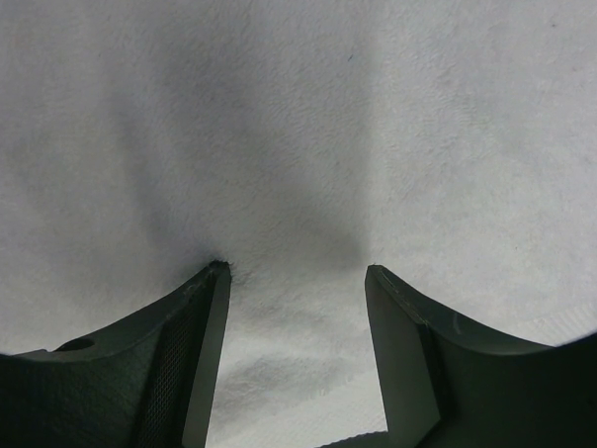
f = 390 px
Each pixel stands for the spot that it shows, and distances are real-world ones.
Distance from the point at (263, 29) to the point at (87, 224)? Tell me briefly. Looks like 7.9 cm.
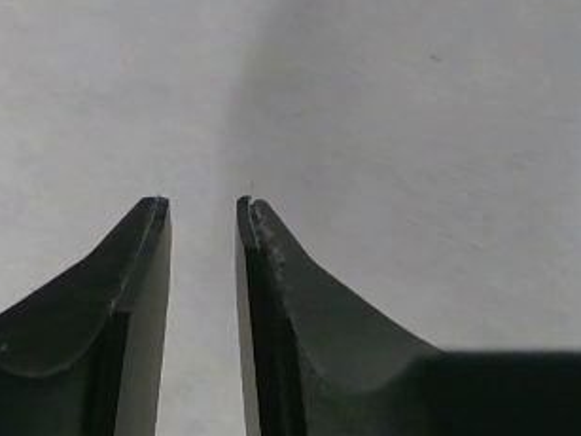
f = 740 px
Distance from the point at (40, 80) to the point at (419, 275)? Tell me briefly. Looks like 12.2 cm.
